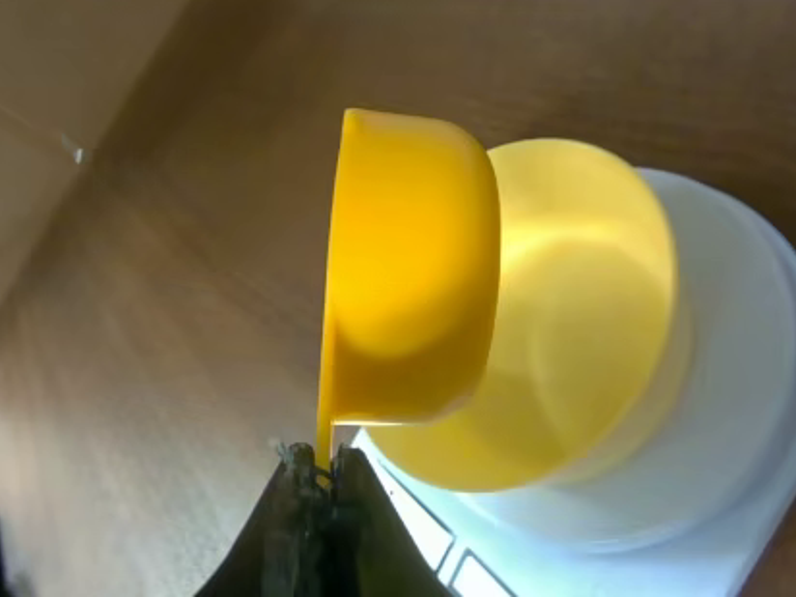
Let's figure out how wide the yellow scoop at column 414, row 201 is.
0.028 metres
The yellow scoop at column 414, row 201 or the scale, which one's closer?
the yellow scoop
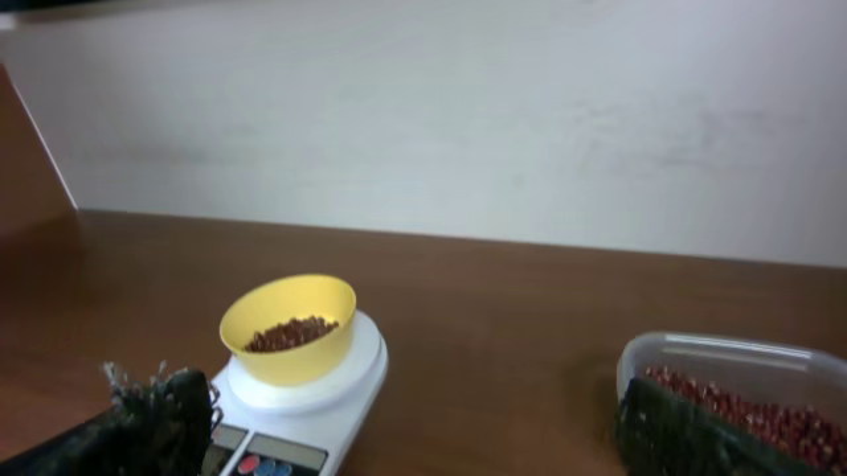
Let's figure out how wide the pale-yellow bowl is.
0.114 metres
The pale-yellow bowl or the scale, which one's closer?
the scale
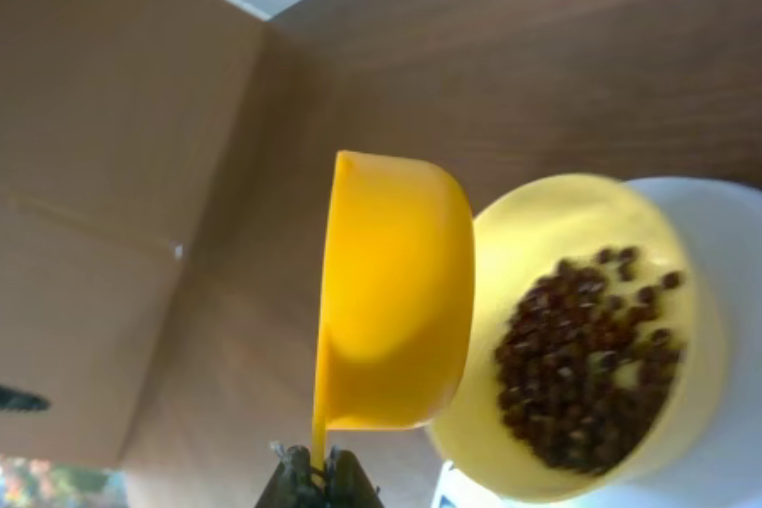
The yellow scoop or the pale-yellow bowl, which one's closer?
the yellow scoop
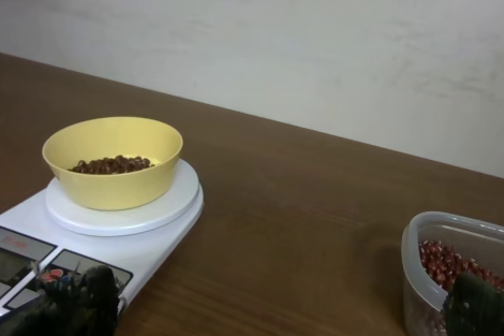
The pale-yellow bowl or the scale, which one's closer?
the scale
